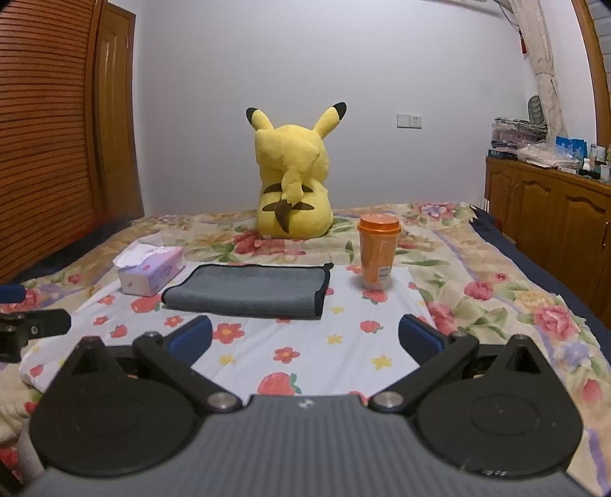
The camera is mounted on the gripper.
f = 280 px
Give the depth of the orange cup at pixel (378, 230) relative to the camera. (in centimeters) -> 49.7 centimeters
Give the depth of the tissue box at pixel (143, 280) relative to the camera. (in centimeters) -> 51.4 centimeters
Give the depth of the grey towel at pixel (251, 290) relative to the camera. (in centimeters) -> 52.8 centimeters
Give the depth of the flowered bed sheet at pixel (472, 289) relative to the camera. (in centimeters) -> 55.0 centimeters
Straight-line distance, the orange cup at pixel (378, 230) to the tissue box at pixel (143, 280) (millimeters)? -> 478 millimeters
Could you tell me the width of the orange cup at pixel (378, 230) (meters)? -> 0.067 meters
